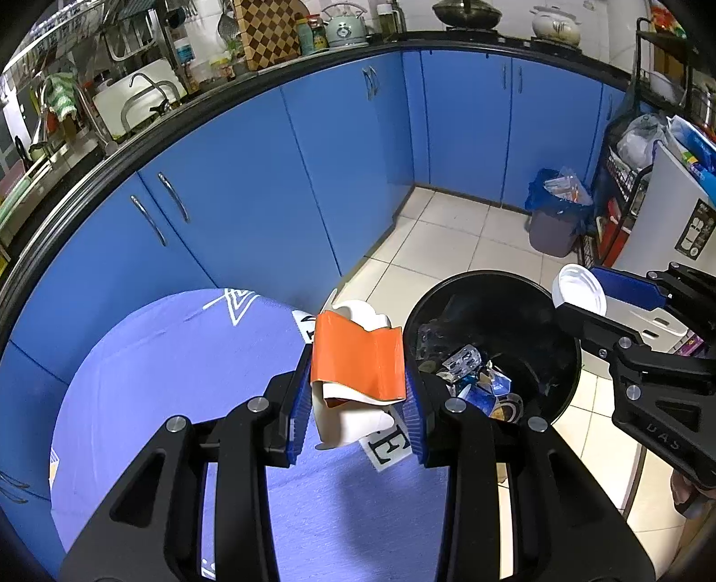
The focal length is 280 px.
### Which is nearer in depth, the spot at column 544, row 195 or the purple cloth at column 178, row 381?
purple cloth

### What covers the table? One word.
Tablecloth

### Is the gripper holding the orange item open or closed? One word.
Closed

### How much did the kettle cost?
Can't tell from the photo.

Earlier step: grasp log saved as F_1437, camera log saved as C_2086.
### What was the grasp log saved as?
F_1437

